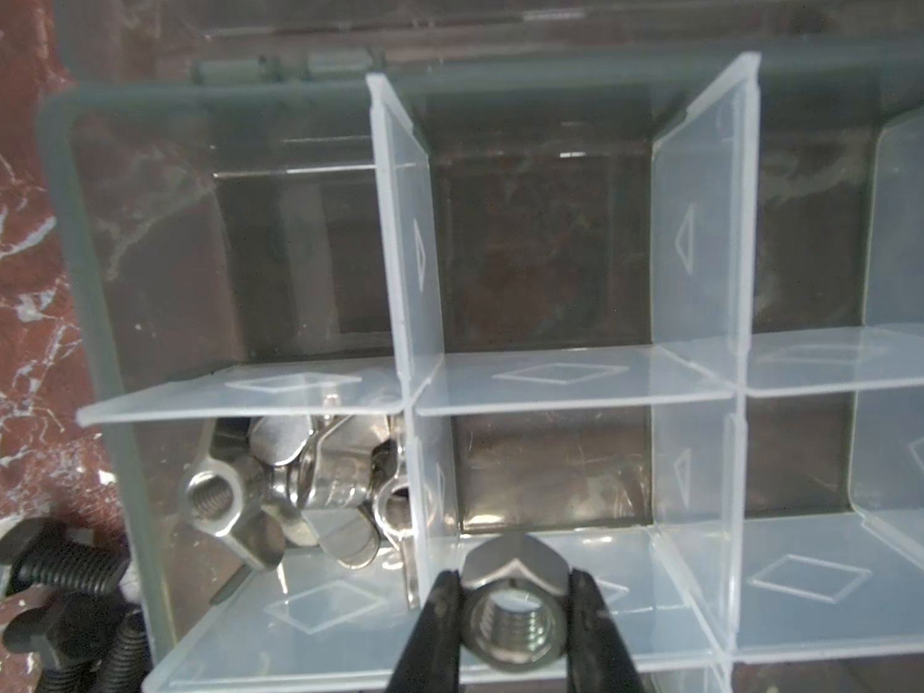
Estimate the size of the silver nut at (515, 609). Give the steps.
True span: about 2.7 cm
Edges: (515, 532), (515, 671)
Span in pixels = 671 - 532 = 139 px
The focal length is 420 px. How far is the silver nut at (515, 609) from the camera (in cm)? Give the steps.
Distance = focal length * true span / span in pixels = 420 * 2.7 / 139 = 8.2 cm
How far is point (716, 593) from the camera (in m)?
0.105
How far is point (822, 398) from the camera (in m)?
0.150
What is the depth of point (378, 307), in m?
0.141
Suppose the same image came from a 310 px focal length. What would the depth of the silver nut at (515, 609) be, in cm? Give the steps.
Distance = focal length * true span / span in pixels = 310 * 2.7 / 139 = 6.0 cm
